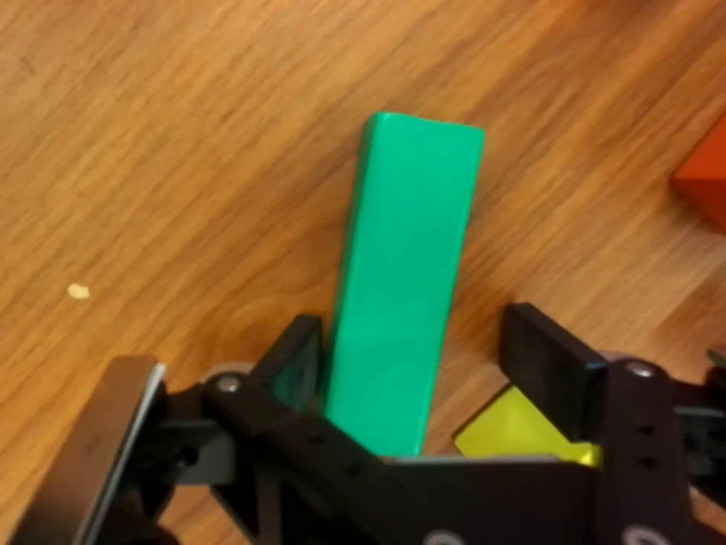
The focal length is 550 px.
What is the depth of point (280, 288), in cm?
17.4
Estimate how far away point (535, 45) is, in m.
0.167
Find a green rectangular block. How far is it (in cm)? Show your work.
Position in the image: (404, 273)
Endpoints: (340, 273), (451, 296)
Apparent size = √((451 − 340)² + (296 − 273)²) = 113 px
True size ≈ 3.3 cm
Distance = focal length × true size / apparent size = 550 × 3.3 / 113 = 16.1 cm
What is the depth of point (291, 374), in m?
0.137
